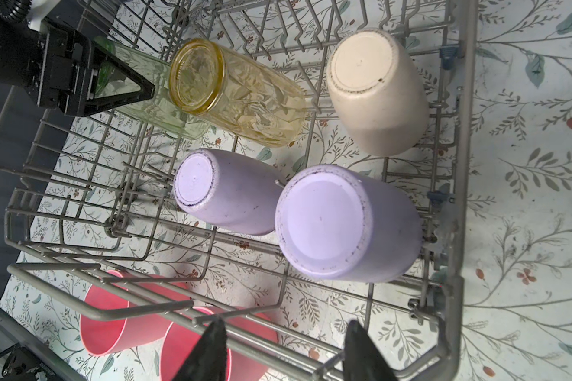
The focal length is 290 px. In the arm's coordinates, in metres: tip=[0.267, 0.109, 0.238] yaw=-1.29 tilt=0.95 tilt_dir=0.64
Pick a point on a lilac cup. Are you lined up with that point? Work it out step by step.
Lilac cup: pixel (347, 220)
Going straight down, the gripper lands at: (384, 311)
Error right in the image ≈ 0.010 m (measured parallel to the ground, though from here the point appears left of the landing spot)
Error up in the image ≈ 0.047 m
Image right, in the arm's axes = (cos(yaw), sin(yaw)) = (cos(-1.29), sin(-1.29)) = (0.277, -0.961)
Image up, in the arm's axes = (-sin(yaw), cos(yaw)) = (0.961, 0.277)
Move = error right × image right + error up × image up = 0.010 × (0.277, -0.961) + 0.047 × (0.961, 0.277) = (0.048, 0.003) m
Goal = tip + move = (0.267, 0.109) + (0.048, 0.003) = (0.315, 0.112) m
Length of the move = √(0.048² + 0.003²) = 0.048 m
Lined up (within 0.02 m)? 0.048 ≥ 0.02, so no
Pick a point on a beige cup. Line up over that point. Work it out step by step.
Beige cup: pixel (376, 86)
Going straight down, the gripper lands at: (384, 311)
Error right in the image ≈ 0.033 m (measured parallel to the ground, though from here the point appears left of the landing spot)
Error up in the image ≈ 0.136 m
Image right, in the arm's axes = (cos(yaw), sin(yaw)) = (cos(-1.29), sin(-1.29)) = (0.277, -0.961)
Image up, in the arm's axes = (-sin(yaw), cos(yaw)) = (0.961, 0.277)
Move = error right × image right + error up × image up = 0.033 × (0.277, -0.961) + 0.136 × (0.961, 0.277) = (0.140, 0.006) m
Goal = tip + move = (0.267, 0.109) + (0.140, 0.006) = (0.407, 0.115) m
Length of the move = √(0.140² + 0.006²) = 0.140 m
Lined up to begin with (within 0.02 m)? 0.140 ≥ 0.02, so no
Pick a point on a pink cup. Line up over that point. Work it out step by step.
Pink cup: pixel (246, 371)
Going straight down, the gripper lands at: (384, 311)
Error right in the image ≈ -0.117 m
Error up in the image ≈ -0.046 m
Image right, in the arm's axes = (cos(yaw), sin(yaw)) = (cos(-1.29), sin(-1.29)) = (0.277, -0.961)
Image up, in the arm's axes = (-sin(yaw), cos(yaw)) = (0.961, 0.277)
Move = error right × image right + error up × image up = -0.117 × (0.277, -0.961) + (-0.046) × (0.961, 0.277) = (-0.077, 0.100) m
Goal = tip + move = (0.267, 0.109) + (-0.077, 0.100) = (0.190, 0.209) m
Length of the move = √((-0.077)² + 0.100²) = 0.126 m
Lined up to begin with (within 0.02 m)? 0.126 ≥ 0.02, so no
